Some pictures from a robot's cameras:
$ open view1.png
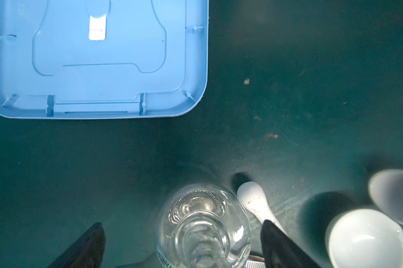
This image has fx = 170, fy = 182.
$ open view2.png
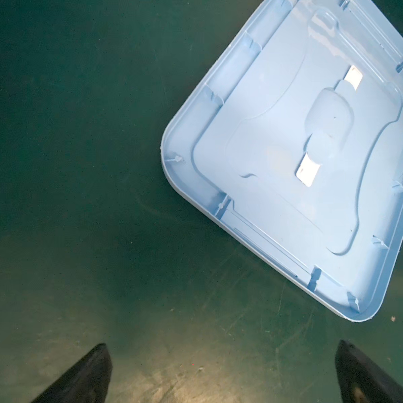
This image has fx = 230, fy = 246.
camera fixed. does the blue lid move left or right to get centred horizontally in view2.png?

left

